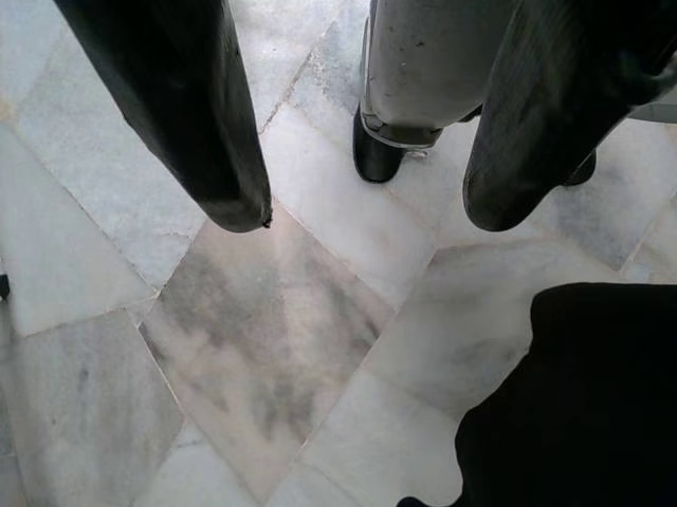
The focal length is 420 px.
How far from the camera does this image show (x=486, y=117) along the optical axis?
8.7 cm

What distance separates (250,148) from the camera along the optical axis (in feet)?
0.269

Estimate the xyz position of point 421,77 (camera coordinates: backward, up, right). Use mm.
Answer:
(-159, 67, 31)

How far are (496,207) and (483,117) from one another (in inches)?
0.75

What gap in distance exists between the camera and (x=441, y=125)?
23.5 cm

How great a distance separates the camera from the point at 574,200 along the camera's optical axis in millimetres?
548

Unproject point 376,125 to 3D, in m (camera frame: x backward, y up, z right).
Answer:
(-0.287, 0.089, 0.025)

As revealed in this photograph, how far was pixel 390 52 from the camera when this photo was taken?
0.156 metres

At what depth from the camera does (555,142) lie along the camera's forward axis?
0.066 metres

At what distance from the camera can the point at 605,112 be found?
0.062 metres

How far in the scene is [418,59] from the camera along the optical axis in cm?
14.8

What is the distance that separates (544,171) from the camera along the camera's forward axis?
0.072 metres

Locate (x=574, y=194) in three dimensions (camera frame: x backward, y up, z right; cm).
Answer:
(-55.0, 8.1, 30.5)

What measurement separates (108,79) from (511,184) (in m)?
0.071
